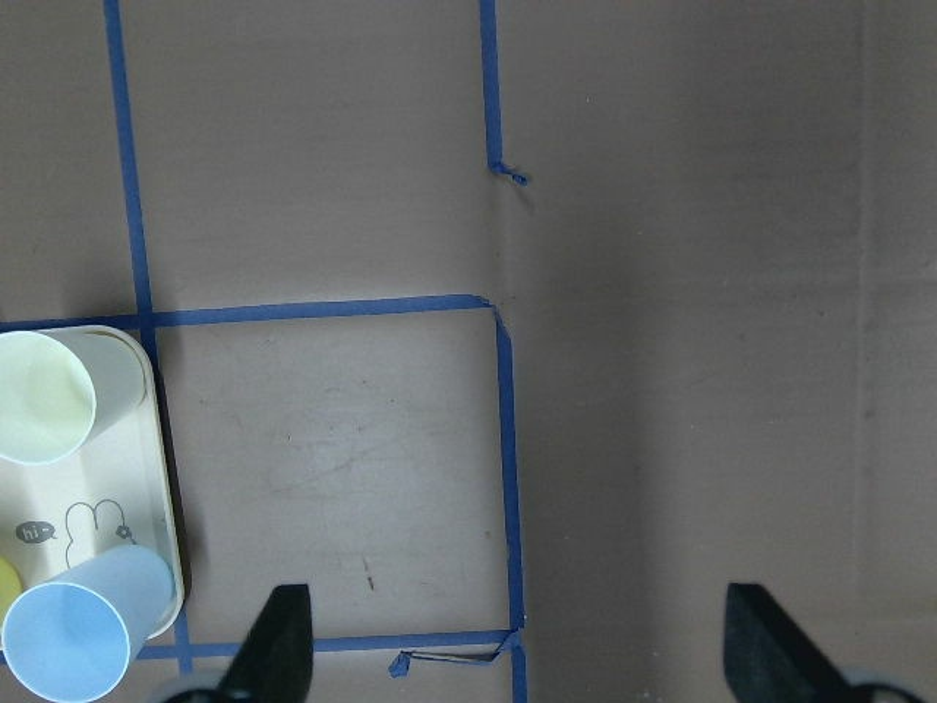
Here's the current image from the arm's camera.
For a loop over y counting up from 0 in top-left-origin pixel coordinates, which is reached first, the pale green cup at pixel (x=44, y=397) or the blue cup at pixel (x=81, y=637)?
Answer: the pale green cup
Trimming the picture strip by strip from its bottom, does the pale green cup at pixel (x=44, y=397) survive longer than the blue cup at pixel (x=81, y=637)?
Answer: yes
